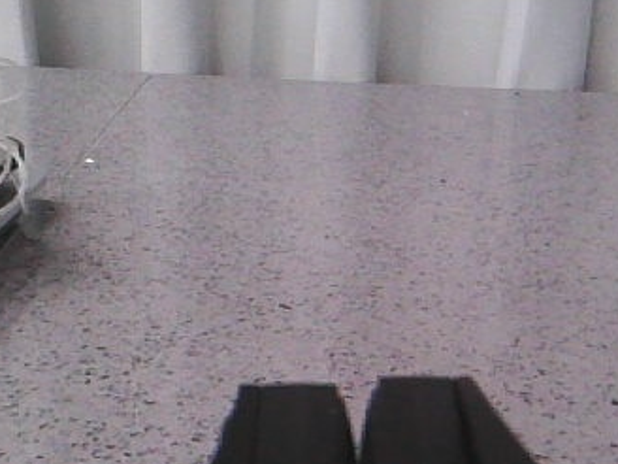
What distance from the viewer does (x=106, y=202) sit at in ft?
1.50

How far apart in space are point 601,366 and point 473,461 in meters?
0.26

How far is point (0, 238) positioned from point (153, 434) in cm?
15.0

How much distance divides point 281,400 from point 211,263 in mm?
299

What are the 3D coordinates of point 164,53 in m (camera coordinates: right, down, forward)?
(-0.109, -0.134, 0.699)

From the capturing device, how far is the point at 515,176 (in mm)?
512

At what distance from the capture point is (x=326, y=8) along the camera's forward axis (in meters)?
0.68

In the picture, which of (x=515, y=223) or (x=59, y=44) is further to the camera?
(x=59, y=44)

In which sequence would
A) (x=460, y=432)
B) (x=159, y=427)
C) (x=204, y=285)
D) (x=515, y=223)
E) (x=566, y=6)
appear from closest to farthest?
(x=460, y=432) < (x=159, y=427) < (x=204, y=285) < (x=515, y=223) < (x=566, y=6)

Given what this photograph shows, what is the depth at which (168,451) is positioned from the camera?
28.1 cm

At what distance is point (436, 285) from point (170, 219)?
0.13 m

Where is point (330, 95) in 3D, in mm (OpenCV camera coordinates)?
(15, -98, 658)

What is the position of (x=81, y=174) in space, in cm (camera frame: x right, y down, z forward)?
(-12.0, -3.0, 49.3)

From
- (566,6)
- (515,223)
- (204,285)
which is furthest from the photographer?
(566,6)

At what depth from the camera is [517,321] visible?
0.36 meters

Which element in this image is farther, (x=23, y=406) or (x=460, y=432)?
(x=23, y=406)

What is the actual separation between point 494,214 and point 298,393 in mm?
367

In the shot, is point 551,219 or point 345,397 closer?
point 345,397

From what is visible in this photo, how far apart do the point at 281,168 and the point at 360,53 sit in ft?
0.71

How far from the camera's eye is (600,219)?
458 mm

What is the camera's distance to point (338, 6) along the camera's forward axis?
0.68 m

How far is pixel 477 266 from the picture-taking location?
1.323ft

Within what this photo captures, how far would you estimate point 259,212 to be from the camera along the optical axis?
1.482ft
